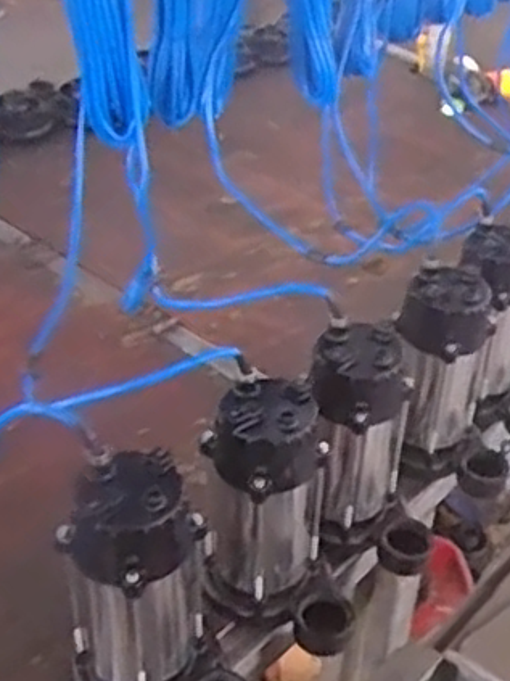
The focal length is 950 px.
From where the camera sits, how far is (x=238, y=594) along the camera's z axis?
0.910 metres

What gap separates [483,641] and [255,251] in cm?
90.0

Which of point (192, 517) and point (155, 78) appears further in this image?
point (155, 78)

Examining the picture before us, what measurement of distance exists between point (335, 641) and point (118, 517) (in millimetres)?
284

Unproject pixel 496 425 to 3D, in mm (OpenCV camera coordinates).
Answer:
(299, 106, 1153)

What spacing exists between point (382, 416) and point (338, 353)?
75mm

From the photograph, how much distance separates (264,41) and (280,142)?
351 millimetres

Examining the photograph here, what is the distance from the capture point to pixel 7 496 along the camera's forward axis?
3.428 feet

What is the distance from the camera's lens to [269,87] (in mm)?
1844

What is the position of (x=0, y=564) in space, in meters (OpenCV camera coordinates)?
(-0.253, 0.224, 0.979)

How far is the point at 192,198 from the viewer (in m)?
1.658

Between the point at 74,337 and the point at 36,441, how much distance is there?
204mm

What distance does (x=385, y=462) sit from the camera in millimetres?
965

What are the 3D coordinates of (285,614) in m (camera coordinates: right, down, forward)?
(0.030, 0.261, 0.908)

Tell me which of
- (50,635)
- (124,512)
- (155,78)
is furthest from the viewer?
(155,78)

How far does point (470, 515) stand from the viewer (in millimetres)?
1998

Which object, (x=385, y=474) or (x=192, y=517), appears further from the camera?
(x=385, y=474)

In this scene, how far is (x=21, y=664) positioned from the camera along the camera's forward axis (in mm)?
871

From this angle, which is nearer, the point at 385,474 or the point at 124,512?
the point at 124,512

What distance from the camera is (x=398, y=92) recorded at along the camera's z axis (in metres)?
1.901

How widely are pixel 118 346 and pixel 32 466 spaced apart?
246 millimetres

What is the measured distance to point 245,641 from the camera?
905 millimetres

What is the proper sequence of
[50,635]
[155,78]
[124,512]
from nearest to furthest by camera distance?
1. [124,512]
2. [50,635]
3. [155,78]
